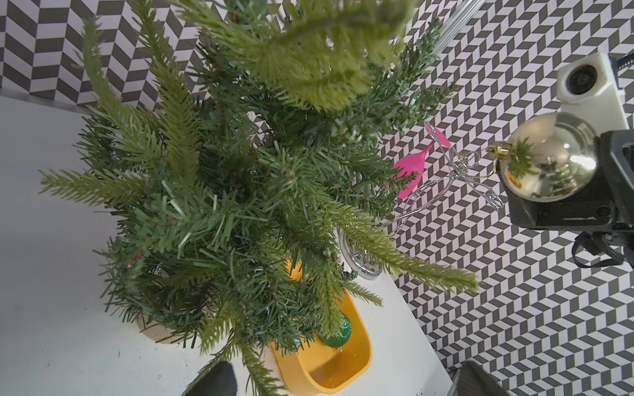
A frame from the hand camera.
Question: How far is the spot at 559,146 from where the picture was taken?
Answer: Looks like 173 mm.

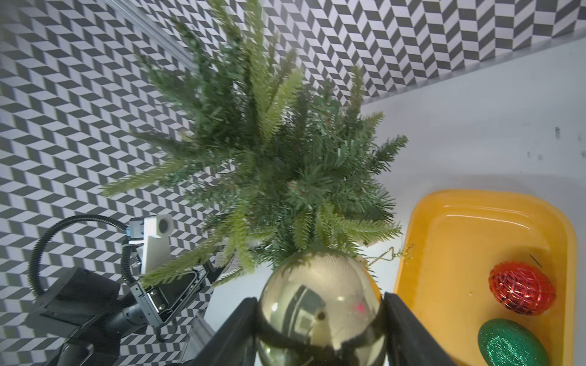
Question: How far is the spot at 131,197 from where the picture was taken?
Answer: Looks like 607 mm.

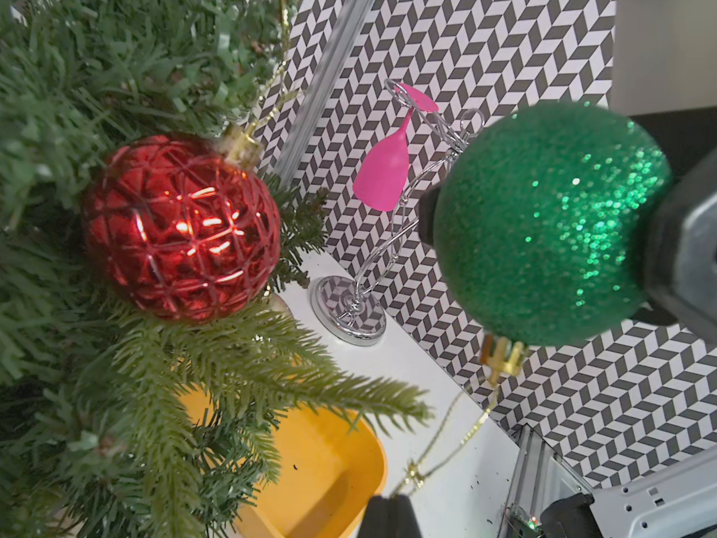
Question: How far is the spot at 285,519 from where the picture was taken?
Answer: Looks like 383 mm.

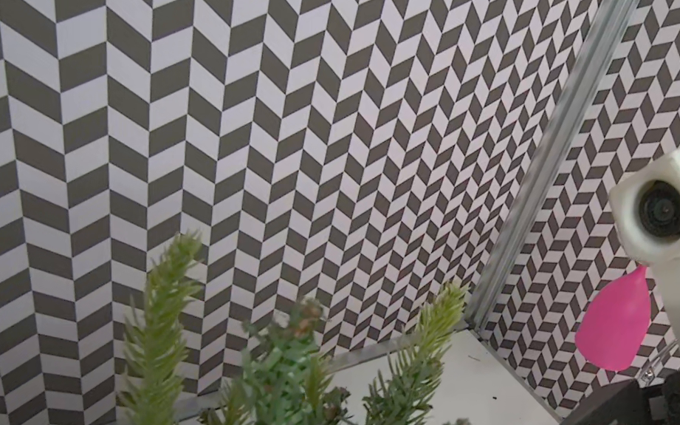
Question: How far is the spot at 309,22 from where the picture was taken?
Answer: Looks like 457 mm.

